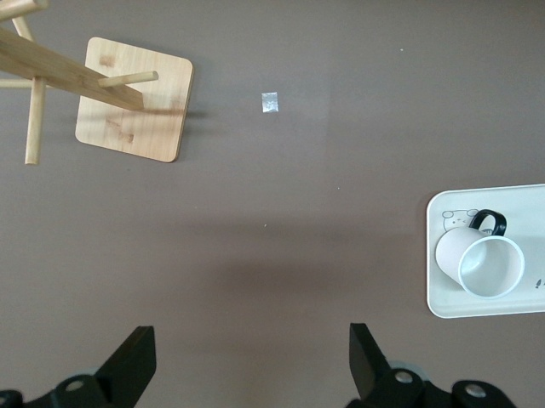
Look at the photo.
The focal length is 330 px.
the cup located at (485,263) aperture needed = 9 centimetres
